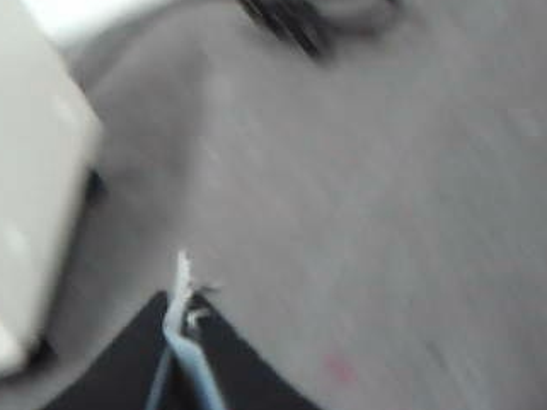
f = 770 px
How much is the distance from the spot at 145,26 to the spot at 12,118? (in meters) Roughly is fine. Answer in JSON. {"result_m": 0.35}
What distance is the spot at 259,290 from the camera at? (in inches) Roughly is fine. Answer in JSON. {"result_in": 14}
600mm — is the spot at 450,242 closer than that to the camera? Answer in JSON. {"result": true}
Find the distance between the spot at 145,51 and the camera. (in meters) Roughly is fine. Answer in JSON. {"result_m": 0.66}
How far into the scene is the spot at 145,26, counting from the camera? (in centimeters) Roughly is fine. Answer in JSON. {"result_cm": 71}
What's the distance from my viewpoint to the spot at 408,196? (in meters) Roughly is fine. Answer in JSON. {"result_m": 0.37}
